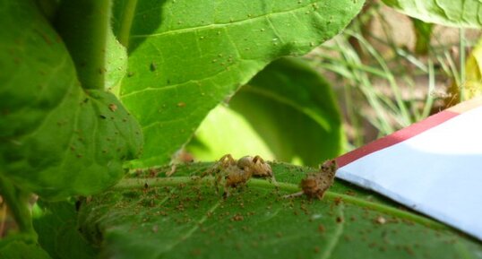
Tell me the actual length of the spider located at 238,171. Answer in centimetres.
1.7 cm
